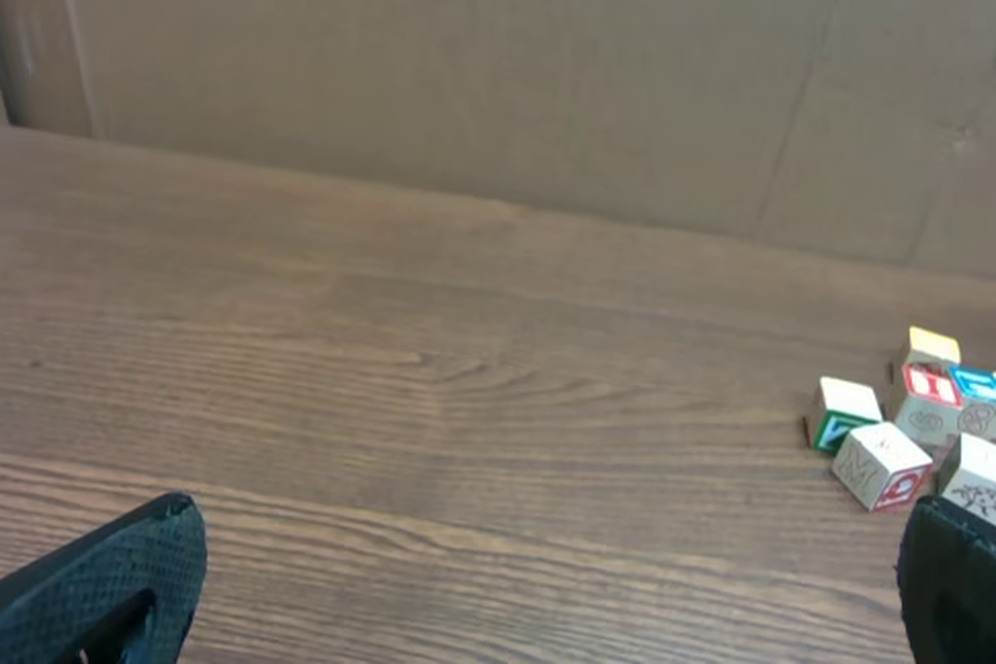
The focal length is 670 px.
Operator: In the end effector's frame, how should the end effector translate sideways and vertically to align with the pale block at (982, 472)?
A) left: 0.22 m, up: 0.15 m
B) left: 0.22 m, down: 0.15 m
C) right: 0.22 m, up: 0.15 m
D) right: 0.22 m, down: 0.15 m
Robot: D
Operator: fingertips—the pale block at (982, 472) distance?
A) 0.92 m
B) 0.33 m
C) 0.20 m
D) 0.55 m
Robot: B
